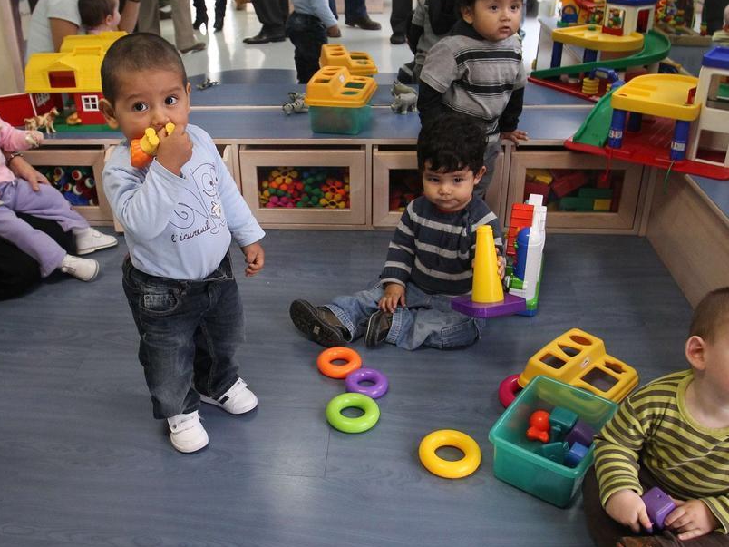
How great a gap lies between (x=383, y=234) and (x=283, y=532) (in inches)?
48.5

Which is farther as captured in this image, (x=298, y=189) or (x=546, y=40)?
(x=546, y=40)

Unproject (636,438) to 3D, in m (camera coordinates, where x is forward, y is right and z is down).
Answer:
(1.28, 0.44, 0.27)

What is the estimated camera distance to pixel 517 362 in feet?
6.02

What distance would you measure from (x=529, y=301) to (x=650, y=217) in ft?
2.06

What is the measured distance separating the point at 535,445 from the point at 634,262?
2.99 ft

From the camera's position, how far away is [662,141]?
228 cm

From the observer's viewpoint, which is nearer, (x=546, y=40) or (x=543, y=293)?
(x=543, y=293)

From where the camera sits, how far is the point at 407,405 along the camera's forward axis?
168 cm

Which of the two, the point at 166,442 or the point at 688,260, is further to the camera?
the point at 688,260

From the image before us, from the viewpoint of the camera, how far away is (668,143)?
88.9 inches

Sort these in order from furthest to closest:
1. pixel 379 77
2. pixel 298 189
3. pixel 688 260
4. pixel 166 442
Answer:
pixel 379 77
pixel 298 189
pixel 688 260
pixel 166 442

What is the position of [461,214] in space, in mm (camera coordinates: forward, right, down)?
(1894, 233, -143)

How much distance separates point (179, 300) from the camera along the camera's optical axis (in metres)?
1.39

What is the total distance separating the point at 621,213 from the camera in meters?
2.39

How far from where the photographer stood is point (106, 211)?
249 cm

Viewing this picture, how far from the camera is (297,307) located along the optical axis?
191 cm

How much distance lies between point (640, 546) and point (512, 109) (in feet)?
4.52

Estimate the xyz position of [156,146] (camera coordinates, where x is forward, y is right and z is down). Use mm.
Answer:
(1197, -328, -200)

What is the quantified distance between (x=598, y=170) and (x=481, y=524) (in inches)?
52.2

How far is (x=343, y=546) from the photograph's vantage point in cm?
134

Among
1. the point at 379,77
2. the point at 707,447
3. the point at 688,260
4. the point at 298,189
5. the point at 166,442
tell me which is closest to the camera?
the point at 707,447

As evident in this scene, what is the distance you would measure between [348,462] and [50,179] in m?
1.54
